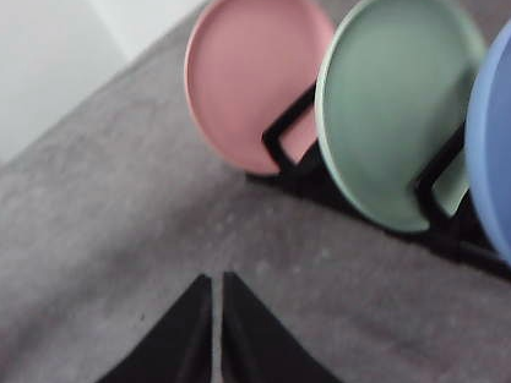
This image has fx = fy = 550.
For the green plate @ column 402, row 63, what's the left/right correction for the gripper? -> 15.5cm to the right
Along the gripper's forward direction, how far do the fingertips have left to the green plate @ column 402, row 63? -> 35.1cm
